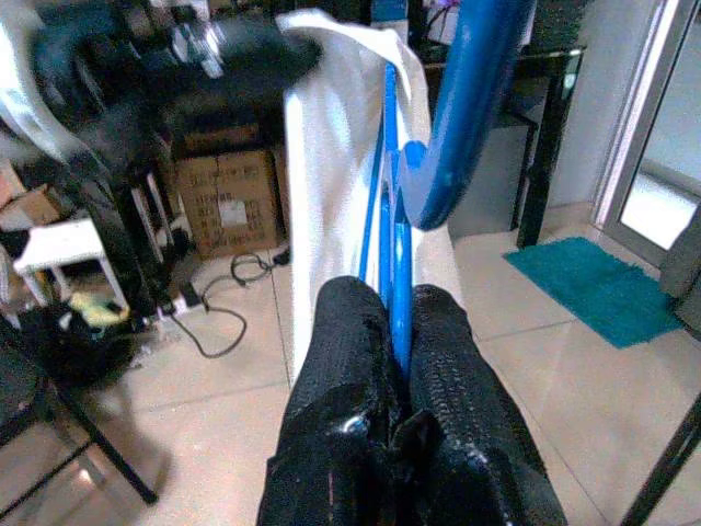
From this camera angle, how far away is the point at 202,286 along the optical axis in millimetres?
1405

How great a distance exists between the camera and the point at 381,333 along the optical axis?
7.3cm

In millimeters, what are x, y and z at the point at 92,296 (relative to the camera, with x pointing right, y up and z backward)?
(-729, -108, -1241)

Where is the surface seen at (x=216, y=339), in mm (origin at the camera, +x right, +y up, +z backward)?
(-374, -224, -1222)

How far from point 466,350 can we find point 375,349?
0.015 m

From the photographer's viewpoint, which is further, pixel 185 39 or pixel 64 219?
pixel 64 219

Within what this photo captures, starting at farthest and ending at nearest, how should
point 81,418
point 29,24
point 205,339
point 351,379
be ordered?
point 205,339 → point 81,418 → point 29,24 → point 351,379

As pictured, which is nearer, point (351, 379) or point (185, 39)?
point (351, 379)

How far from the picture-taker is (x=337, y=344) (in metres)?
0.071

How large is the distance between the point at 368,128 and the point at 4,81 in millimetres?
139

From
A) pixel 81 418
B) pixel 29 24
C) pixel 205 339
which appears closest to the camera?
pixel 29 24

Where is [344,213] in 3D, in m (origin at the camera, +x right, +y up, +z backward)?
(-0.003, 0.017, -0.166)

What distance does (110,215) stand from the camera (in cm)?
120.1

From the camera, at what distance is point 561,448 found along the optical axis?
3.016 ft

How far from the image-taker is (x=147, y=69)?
18.1 cm

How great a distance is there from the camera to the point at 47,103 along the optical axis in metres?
0.176

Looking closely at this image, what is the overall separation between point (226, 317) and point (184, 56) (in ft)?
3.870

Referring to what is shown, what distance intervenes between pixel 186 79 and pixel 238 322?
114.8 centimetres

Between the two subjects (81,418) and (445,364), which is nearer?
(445,364)

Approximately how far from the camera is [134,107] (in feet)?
0.602

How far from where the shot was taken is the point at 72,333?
115.0 centimetres

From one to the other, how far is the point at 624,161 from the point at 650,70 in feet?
0.932

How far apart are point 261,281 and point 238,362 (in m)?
0.330
